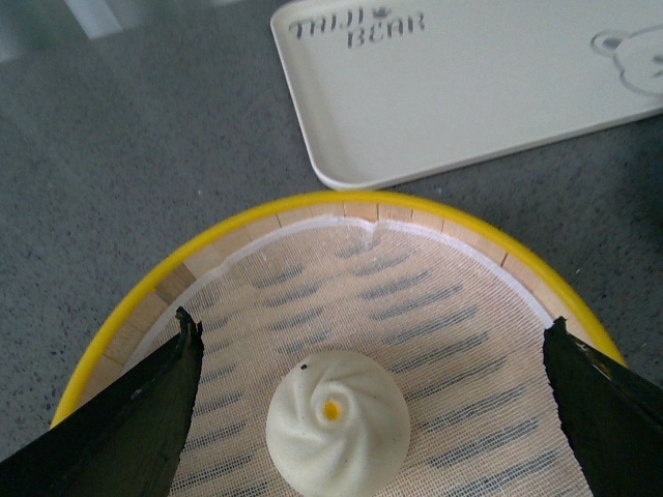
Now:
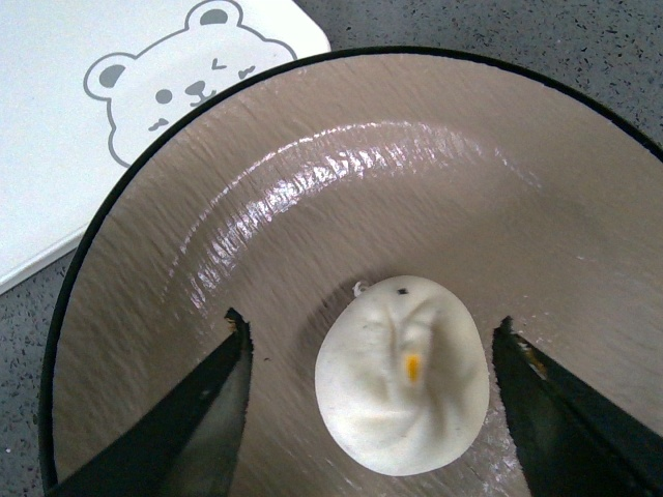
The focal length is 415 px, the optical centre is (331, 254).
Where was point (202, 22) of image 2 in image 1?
out of view
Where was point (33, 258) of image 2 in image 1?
[593, 126]
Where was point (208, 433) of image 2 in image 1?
on the gripper
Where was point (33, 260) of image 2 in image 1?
[594, 127]
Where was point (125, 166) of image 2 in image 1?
[643, 93]
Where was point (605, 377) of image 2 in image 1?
out of view
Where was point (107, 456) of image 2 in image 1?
on the gripper
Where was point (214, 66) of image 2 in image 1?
out of view
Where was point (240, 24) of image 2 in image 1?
out of view
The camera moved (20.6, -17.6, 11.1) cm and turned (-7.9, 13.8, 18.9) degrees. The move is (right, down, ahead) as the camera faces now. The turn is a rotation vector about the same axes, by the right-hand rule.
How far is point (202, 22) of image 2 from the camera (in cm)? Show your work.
Match in image 1: out of view, so can't triangulate
Depth ~ 25.5 cm
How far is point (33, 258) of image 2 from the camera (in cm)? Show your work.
Match in image 1: (593, 126)
Lens distortion: small
Without the rotation = (593, 126) rotated by (7.9, -13.8, -18.9) degrees = (423, 17)
Parallax in x = 423 - 33 = 390 px
Pixels from centre = 423 - 331 = 92 px
Depth = (focal length * move right - pixels from centre * move ahead) / parallax = (415 * 20.6 - 92 * 11.1) / 390 = (8549 - 1021.2) / 390 = 7527.8 / 390 = 19.3 cm
